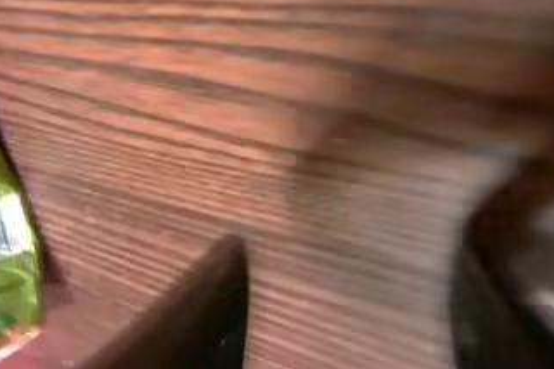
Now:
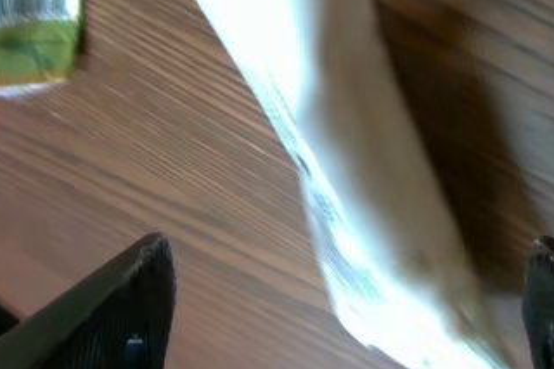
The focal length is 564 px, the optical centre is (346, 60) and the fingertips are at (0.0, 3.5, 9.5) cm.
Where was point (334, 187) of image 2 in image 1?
out of view
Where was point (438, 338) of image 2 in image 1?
out of view
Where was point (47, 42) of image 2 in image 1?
out of view
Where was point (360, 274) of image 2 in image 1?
out of view
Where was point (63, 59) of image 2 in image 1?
[26, 305]
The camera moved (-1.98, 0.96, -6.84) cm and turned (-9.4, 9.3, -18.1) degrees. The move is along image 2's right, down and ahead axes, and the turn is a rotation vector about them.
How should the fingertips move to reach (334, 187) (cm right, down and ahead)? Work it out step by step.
Match in image 1: out of view, so can't triangulate
Estimated depth ≈ 14.5 cm
Right of the camera = (x - centre x) * depth / focal length = (334 - 346) * 14.5 / 564 = -0.3 cm
Down from the camera = (y - centre y) * depth / focal length = (187 - 60) * 14.5 / 564 = 3.3 cm
From the fingertips = (right, down, depth) - fingertips = (-0.3, 3.3, 14.5) - (0.0, 3.5, 9.5) = (-0.3, -0.2, 5.0) cm
Between the fingers? no
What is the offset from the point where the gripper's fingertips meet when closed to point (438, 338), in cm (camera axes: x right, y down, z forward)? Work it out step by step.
Match in image 1: out of view, so can't triangulate
Estimated depth ≈ 16.6 cm
Right of the camera = (x - centre x) * depth / focal length = (438 - 346) * 16.6 / 564 = 2.7 cm
Down from the camera = (y - centre y) * depth / focal length = (338 - 60) * 16.6 / 564 = 8.2 cm
From the fingertips = (right, down, depth) - fingertips = (2.7, 8.2, 16.6) - (0.0, 3.5, 9.5) = (2.7, 4.7, 7.1) cm
Between the fingers? no
